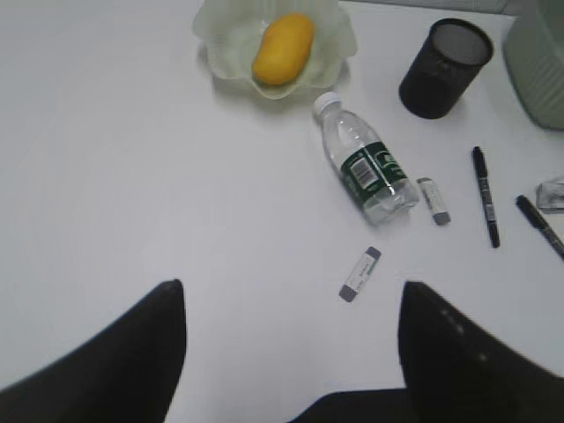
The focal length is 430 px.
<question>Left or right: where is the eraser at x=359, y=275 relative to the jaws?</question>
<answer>The eraser at x=359, y=275? right.</answer>
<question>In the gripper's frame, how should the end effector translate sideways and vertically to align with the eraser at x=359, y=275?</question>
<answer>Go 3.1 inches right and 6.7 inches down.</answer>
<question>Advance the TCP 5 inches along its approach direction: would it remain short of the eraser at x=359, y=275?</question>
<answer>Yes</answer>
